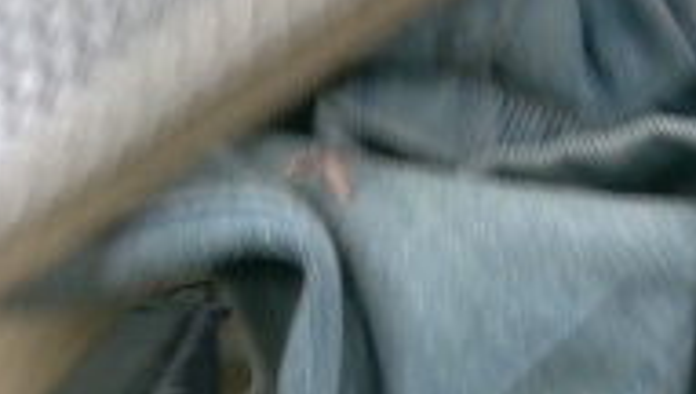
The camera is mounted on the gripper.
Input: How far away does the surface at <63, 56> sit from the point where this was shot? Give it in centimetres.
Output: I'd say 9 centimetres.
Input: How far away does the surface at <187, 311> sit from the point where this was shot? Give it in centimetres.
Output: I'd say 9 centimetres.
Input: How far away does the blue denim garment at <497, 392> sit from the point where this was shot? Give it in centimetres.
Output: I'd say 10 centimetres.
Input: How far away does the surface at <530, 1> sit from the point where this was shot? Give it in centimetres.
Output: I'd say 14 centimetres.
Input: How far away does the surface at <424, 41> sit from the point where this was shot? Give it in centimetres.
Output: I'd say 13 centimetres.
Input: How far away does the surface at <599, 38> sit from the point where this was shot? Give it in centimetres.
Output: I'd say 15 centimetres.
